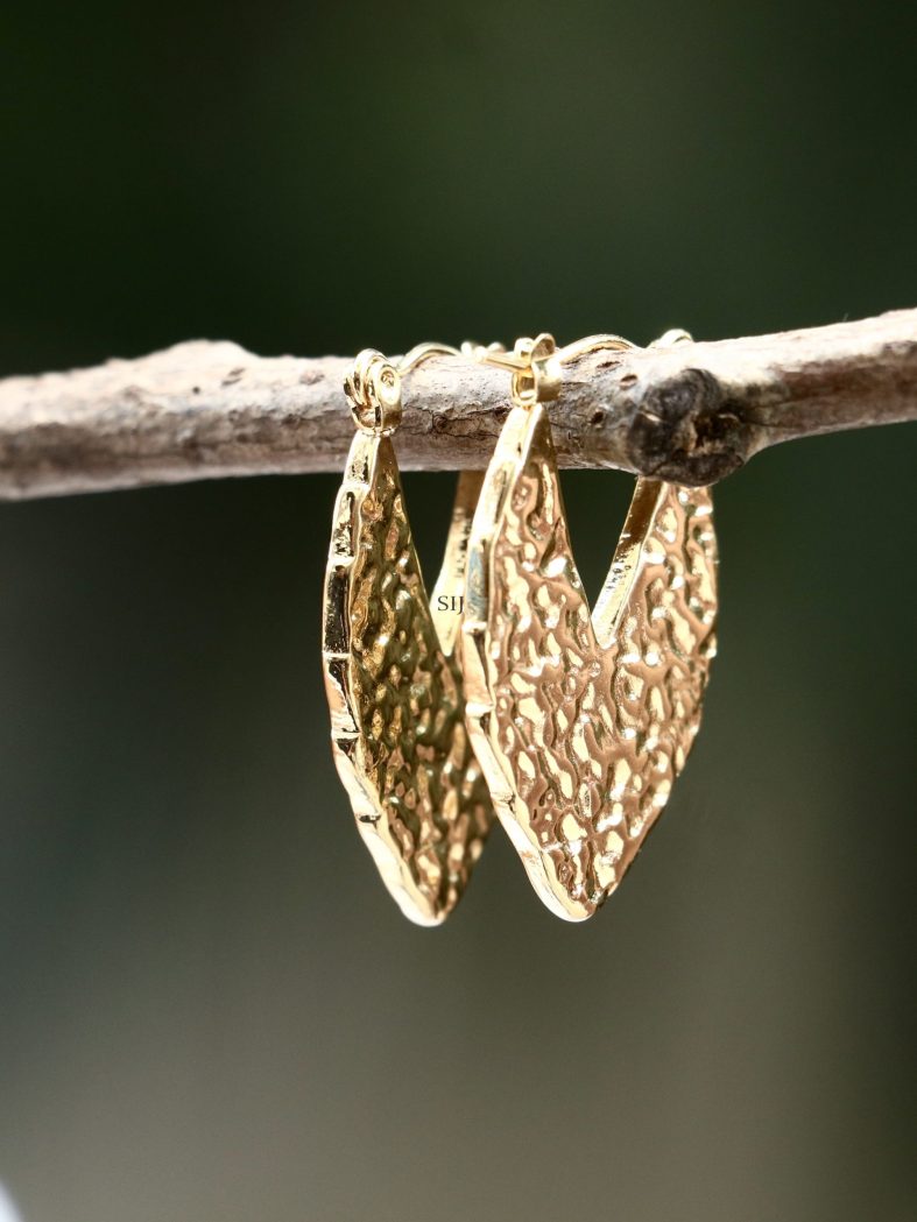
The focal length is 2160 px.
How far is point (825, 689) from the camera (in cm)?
20.9
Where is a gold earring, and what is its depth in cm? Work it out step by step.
Pixel: (578, 665)
Opposite edges: (569, 347), (589, 915)
Apparent size = √((589 − 569)² + (915 − 347)²) = 568 px
Real size ≈ 4.3 cm
Distance from the camera = focal length × real size / apparent size = 2160 × 4.3 / 568 = 16.4 cm
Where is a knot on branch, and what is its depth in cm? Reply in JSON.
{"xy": [688, 429], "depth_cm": 15.2}
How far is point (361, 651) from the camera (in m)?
0.165
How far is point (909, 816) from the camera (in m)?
0.206
